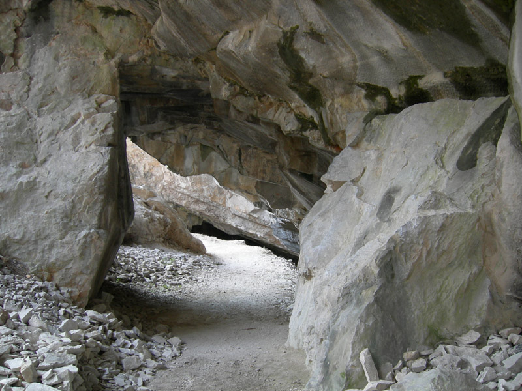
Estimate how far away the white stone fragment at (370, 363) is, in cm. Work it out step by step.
Edge pixels: (363, 349), (375, 381)
Physical size ≈ 24.0 cm
Size in the image = sqrt((375 - 363)^2 + (381 - 349)^2) = 34 px
Focal length ≈ 460 px
Distance from the camera = focal length * physical size / size in the image = 460 * 24.0 / 34 = 324.7 cm
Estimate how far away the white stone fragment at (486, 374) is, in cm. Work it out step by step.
Edge pixels: (477, 376), (497, 376)
Physical size ≈ 11.9 cm
Size in the image = 497 - 477 = 20 px
Distance from the camera = focal length * physical size / size in the image = 460 * 11.9 / 20 = 273.7 cm
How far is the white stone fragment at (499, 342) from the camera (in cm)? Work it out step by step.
Edge pixels: (489, 336), (508, 344)
Physical size ≈ 14.0 cm
Size in the image = sqrt((508 - 489)^2 + (344 - 336)^2) = 21 px
Distance from the camera = focal length * physical size / size in the image = 460 * 14.0 / 21 = 306.7 cm
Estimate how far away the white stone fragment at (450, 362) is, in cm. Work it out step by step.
Edge pixels: (430, 361), (464, 364)
Physical size ≈ 23.3 cm
Size in the image = sqrt((464 - 430)^2 + (364 - 361)^2) = 34 px
Distance from the camera = focal length * physical size / size in the image = 460 * 23.3 / 34 = 315.2 cm
